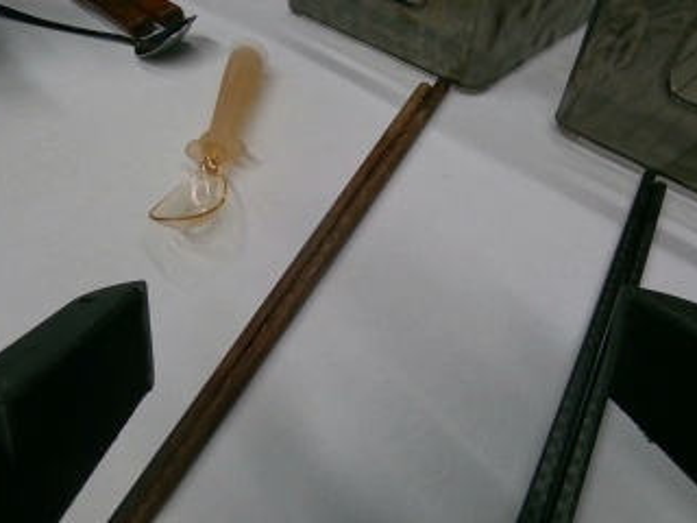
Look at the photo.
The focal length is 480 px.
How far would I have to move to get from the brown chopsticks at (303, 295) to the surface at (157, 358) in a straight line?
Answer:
5.2 cm.
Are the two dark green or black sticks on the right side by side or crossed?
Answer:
side by side
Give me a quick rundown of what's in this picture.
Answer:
A white surface holds a small amber spoon, a brown pair and a dark pair of chopsticks, parts of two smoky grey containers and part of a wooden-handled utensil, with black gripper fingers at the edges.
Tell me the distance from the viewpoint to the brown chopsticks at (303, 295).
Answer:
16.4 cm.
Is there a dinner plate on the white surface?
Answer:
No, there's no dinner plate in view.
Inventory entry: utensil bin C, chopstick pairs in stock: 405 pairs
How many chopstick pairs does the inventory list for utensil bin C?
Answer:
The inventory lists 405 pairs for utensil bin C.
